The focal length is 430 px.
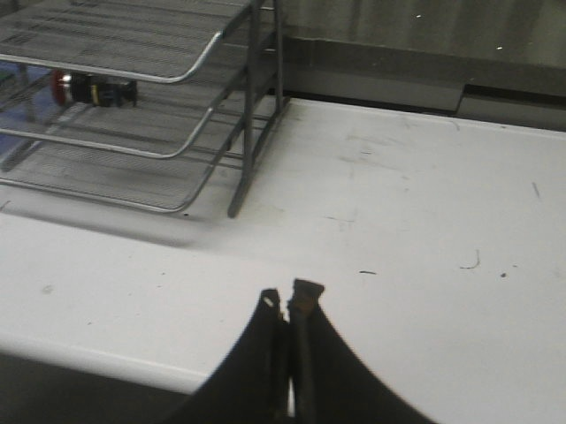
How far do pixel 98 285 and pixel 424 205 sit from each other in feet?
1.15

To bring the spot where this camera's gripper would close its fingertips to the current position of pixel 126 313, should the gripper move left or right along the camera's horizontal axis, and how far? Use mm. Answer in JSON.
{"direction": "left", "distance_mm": 133}

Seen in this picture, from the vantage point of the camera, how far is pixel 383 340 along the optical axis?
0.36 meters

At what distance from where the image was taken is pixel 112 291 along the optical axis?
0.39 meters

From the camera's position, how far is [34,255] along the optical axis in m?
0.41

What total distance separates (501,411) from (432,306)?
0.310 feet

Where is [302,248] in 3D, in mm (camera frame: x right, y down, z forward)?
(22, 47, 437)

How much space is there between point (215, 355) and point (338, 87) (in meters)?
0.47

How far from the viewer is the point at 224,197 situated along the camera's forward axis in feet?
1.62

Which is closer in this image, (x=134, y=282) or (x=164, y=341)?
(x=164, y=341)

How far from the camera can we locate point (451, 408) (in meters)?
0.32

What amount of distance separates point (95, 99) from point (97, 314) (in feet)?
0.69

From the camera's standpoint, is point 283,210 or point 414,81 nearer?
point 283,210

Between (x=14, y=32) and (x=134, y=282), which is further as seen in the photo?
(x=14, y=32)

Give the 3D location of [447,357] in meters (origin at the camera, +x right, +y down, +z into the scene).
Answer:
(0.132, 0.124, 0.349)

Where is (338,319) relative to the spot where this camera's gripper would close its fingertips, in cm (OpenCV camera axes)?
(4.6, 6.8, 25.6)

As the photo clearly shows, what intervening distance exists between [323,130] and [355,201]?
15.8 centimetres

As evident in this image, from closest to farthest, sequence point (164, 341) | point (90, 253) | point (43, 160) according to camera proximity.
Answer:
point (164, 341) → point (90, 253) → point (43, 160)

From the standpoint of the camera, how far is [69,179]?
0.50m

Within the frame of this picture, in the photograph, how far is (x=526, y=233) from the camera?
0.47 metres

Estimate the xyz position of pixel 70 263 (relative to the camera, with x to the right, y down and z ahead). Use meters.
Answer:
(-0.195, 0.058, 0.408)

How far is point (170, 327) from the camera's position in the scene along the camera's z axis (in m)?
0.36

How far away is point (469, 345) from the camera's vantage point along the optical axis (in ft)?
1.17

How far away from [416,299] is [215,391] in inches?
13.91

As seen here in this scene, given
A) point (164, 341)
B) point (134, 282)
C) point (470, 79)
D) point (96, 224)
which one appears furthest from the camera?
point (470, 79)

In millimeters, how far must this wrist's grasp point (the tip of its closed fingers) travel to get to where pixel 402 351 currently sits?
269

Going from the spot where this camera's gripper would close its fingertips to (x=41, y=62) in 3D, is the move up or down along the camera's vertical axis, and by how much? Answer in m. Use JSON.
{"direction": "up", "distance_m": 0.155}
